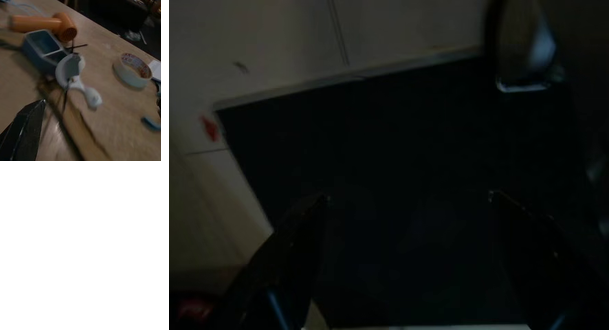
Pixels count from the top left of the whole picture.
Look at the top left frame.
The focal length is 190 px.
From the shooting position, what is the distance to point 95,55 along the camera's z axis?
0.47 metres

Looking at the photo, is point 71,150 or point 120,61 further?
point 120,61

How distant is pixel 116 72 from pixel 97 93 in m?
0.14

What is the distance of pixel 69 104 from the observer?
31.6 centimetres

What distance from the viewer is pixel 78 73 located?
338 millimetres

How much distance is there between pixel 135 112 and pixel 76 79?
0.13 meters

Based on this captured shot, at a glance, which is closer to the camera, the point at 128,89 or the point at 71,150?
the point at 71,150

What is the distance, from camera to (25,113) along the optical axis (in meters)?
0.09

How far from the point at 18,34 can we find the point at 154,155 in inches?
13.63

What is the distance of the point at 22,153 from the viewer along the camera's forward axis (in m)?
0.07

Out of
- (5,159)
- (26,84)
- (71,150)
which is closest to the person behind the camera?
(5,159)

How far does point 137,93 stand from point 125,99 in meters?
0.05

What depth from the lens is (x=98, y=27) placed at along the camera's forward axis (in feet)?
1.96

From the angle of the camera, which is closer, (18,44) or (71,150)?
(71,150)

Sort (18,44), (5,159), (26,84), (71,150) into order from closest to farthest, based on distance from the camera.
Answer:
(5,159) < (71,150) < (26,84) < (18,44)

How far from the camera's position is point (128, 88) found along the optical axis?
1.401 ft

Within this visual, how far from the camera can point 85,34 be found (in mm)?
531

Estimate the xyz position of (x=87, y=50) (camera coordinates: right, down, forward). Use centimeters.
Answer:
(1.7, -7.6, 47.5)

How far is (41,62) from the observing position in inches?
13.45

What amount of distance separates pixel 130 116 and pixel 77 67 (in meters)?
0.14

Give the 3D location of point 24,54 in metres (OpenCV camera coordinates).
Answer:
(-0.108, -0.051, 0.375)

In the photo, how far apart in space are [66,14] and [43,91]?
228 mm

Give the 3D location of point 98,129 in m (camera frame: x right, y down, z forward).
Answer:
(0.030, 0.079, 0.311)
